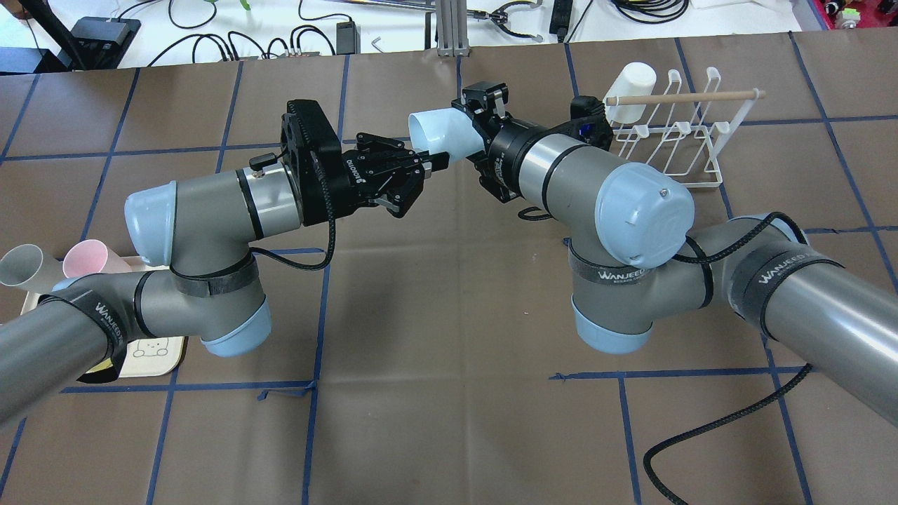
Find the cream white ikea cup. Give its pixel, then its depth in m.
(636, 78), 0.817 m
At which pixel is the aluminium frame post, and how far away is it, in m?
(453, 42), 1.036 m
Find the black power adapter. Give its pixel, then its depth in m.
(560, 14), 1.188 m
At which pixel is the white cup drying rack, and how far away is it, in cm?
(708, 149), 92.5 cm
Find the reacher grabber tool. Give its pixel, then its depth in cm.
(498, 14), 121.7 cm
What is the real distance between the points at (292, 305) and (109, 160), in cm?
52.8
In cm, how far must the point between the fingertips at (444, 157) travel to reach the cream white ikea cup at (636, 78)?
42.5
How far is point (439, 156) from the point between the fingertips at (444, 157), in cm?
1.6
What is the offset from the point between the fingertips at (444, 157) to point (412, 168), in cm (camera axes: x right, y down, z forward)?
-3.7, 1.9, -3.2
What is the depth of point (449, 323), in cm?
82.8
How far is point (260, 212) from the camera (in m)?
0.484
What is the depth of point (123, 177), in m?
0.991
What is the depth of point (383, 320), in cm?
83.4
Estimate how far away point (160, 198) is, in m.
0.454
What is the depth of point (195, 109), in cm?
105.4
